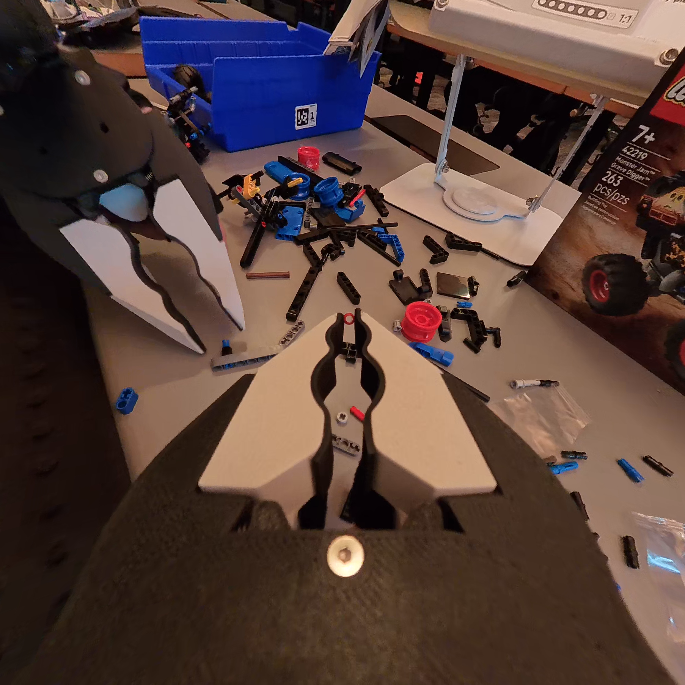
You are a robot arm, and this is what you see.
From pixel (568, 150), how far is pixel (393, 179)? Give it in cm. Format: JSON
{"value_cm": 280.5}
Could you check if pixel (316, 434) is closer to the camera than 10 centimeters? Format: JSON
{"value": true}
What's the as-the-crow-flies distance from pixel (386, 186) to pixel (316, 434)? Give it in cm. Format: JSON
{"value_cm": 42.7}
